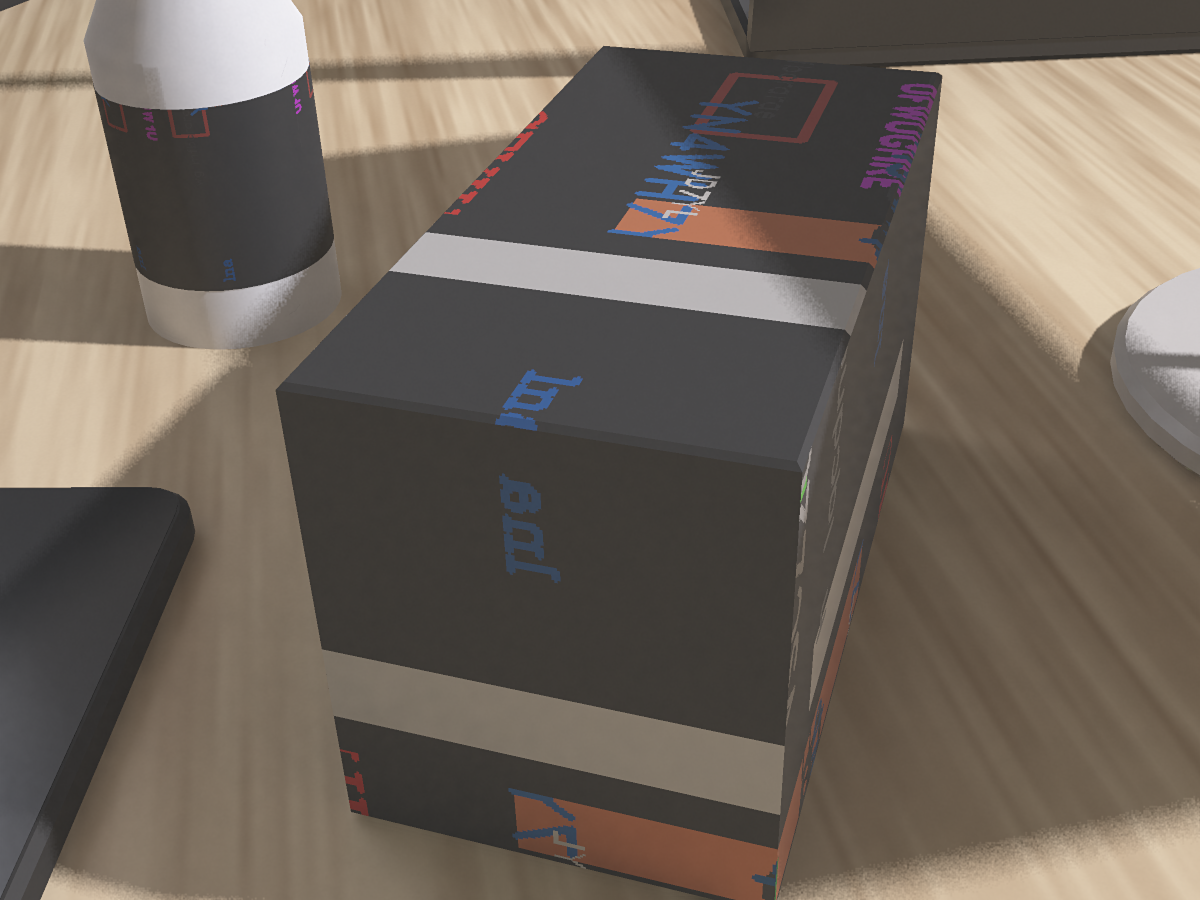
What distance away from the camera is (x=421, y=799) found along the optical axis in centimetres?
20.5

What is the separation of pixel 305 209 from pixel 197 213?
0.03m

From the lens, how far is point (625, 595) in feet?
0.56

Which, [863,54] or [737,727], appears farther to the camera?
[863,54]

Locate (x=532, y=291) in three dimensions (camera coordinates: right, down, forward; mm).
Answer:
(-9, -21, 188)

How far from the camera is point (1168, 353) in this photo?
300 mm

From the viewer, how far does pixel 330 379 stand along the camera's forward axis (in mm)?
171

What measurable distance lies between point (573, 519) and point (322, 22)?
0.41 m

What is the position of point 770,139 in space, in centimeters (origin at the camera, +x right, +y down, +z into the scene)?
(2.7, -5.0, 22.9)

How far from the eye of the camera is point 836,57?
46.8 cm

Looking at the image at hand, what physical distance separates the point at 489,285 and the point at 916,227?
0.305ft

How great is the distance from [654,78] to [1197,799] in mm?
147

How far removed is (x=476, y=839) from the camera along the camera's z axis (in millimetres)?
206

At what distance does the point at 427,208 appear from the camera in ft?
1.28

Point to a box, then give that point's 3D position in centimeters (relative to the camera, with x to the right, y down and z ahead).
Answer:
(621, 465), at (0.2, 0.2, 16.1)

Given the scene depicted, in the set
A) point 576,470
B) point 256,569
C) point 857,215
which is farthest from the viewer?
point 256,569

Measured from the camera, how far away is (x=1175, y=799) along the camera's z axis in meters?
0.21

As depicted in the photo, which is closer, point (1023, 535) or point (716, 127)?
point (716, 127)
